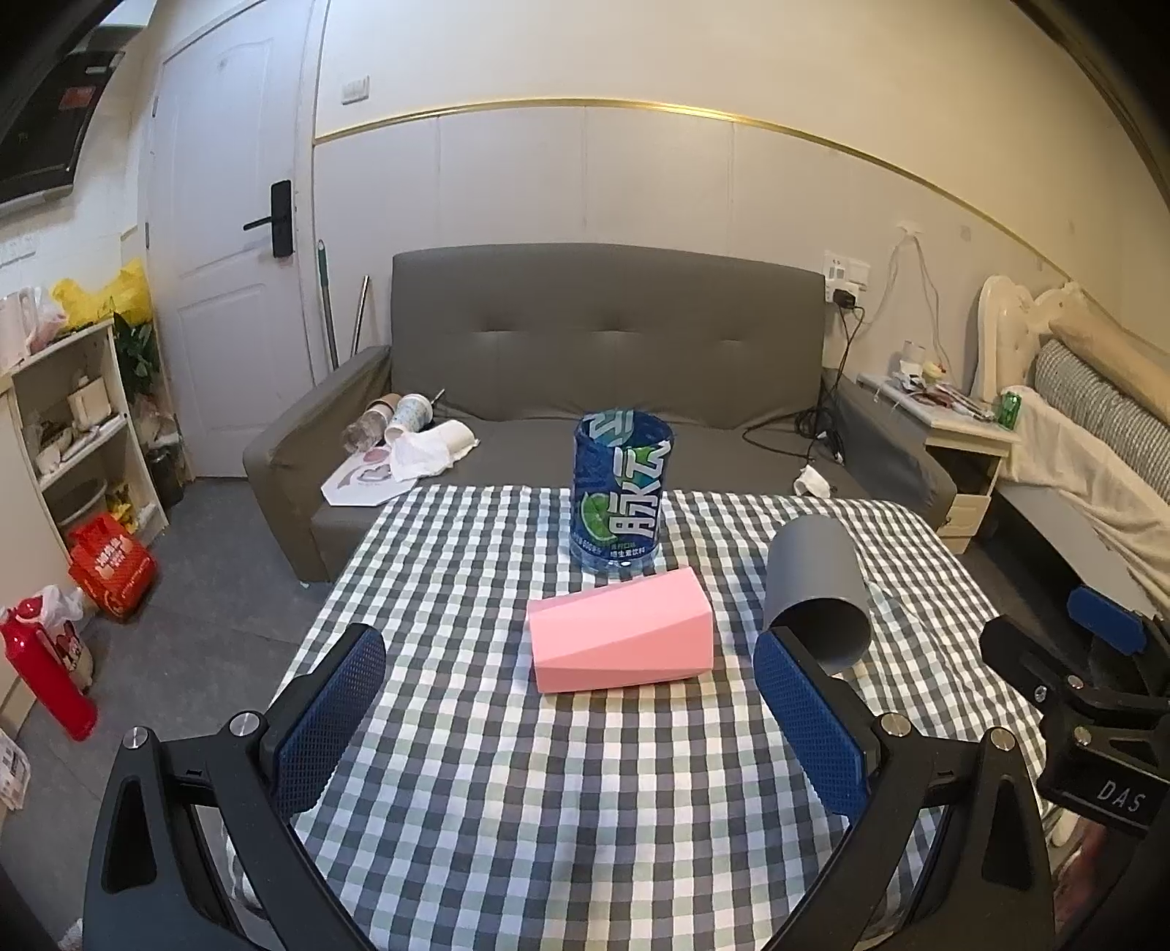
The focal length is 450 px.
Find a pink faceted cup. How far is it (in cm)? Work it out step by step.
Position in the image: (622, 633)
Edge pixels: (532, 654), (713, 617)
Apparent size = sqrt((713 - 532)**2 + (654 - 617)**2) = 185 px
Real size ~ 9.5 cm
Depth = focal length * real size / apparent size = 450 * 9.5 / 185 = 23.1 cm
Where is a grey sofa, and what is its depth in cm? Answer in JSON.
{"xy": [586, 381], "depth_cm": 109.1}
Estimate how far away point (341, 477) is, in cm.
86.6
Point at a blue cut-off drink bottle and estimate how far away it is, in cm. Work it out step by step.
Position in the image: (622, 491)
Edge pixels: (571, 489), (662, 496)
Apparent size = sqrt((662 - 571)**2 + (496 - 489)**2) = 91 px
Real size ~ 6.2 cm
Depth = focal length * real size / apparent size = 450 * 6.2 / 91 = 30.7 cm
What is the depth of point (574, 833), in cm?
17.1
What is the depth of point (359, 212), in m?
0.985
